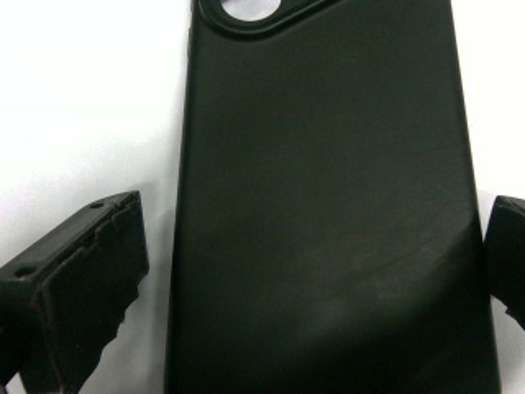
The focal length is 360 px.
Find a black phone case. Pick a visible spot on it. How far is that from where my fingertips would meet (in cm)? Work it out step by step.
Where the fingertips would meet: at (313, 218), depth ≈ 11.2 cm
Black phone case: at (330, 299), depth ≈ 8.8 cm
Ahead = object depth − fingertip depth = 8.8 − 11.2 = -2.4 cm
Right of the fingertips ≈ 0.2 cm
Down from the fingertips ≈ 1.9 cm
Straight-line distance = √(ahead² + right² + down²) = √((-2.4)² + 0.2² + 1.9²) = 3.1 cm
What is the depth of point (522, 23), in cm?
13.4
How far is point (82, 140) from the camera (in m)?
0.124
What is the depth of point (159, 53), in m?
0.131
